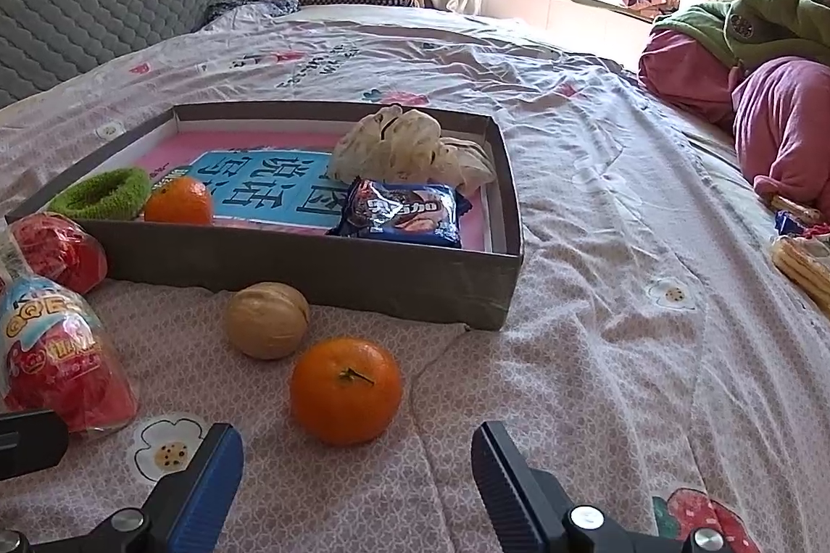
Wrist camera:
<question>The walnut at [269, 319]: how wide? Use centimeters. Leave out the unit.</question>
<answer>3</answer>
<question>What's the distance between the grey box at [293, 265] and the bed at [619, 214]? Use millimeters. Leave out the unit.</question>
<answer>242</answer>
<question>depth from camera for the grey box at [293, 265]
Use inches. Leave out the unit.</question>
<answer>8</answer>
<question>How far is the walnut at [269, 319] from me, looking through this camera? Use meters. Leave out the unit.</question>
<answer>0.17</answer>
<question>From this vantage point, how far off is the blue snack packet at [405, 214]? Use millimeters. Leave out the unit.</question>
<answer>206</answer>
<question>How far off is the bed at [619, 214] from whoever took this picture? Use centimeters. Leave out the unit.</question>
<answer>28</answer>
